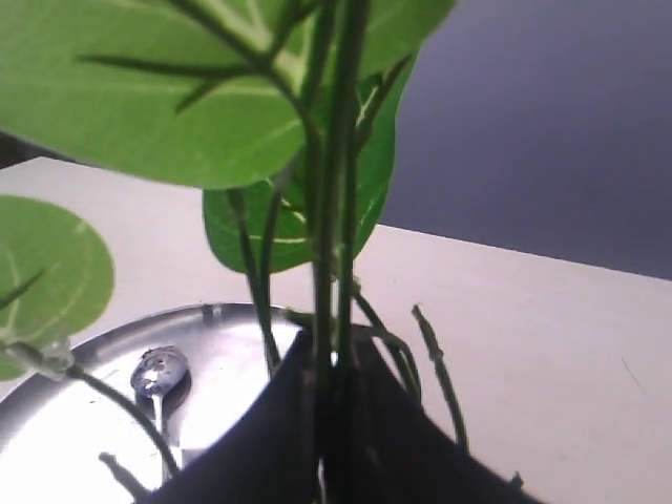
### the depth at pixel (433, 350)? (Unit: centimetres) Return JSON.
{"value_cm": 35.7}

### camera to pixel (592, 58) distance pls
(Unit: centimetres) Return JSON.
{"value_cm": 66.5}

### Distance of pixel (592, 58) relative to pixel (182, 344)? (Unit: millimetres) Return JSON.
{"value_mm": 606}

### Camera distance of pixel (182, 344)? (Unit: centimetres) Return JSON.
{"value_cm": 37.5}

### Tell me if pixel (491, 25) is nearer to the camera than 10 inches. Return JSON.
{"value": false}

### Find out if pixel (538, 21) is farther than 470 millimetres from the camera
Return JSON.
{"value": true}

